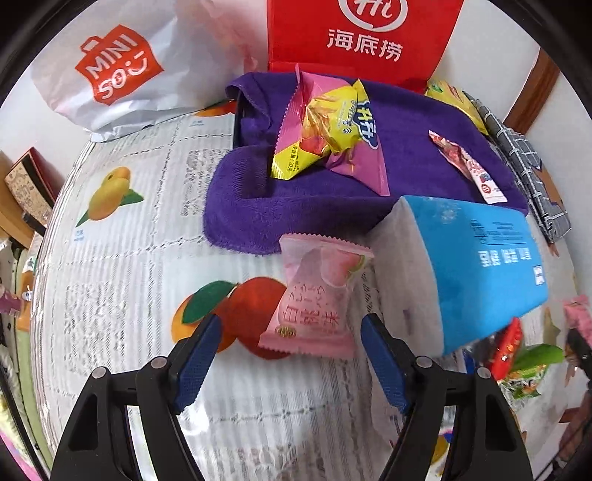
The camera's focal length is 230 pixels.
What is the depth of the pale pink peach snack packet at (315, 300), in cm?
12.6
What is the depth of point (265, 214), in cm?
12.5
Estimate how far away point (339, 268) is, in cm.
11.7
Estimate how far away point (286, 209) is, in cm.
12.6
